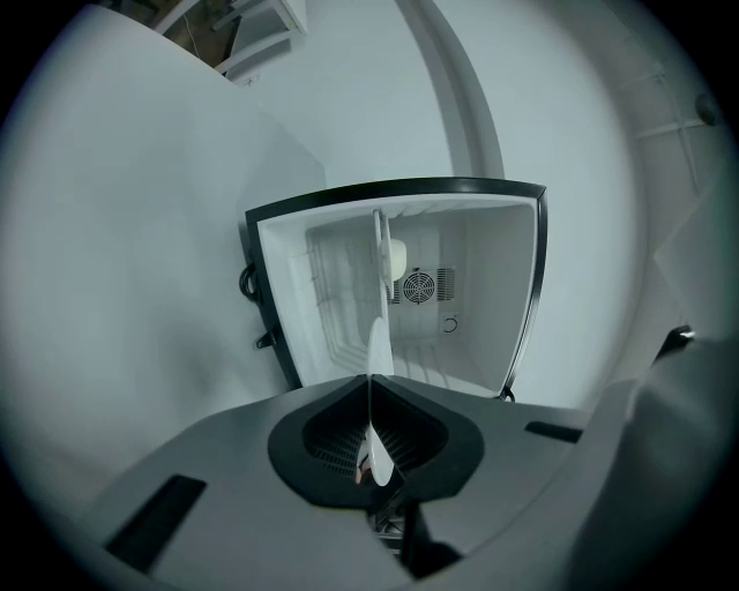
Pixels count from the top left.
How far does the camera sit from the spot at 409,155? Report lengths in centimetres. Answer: 63.2 centimetres
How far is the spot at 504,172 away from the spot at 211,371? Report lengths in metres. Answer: 0.971 metres
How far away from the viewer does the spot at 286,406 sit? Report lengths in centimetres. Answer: 6.4 centimetres
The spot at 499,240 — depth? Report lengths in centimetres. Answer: 26.7 centimetres
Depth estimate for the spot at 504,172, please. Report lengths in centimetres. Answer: 48.0 centimetres
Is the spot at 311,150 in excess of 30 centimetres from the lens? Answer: yes
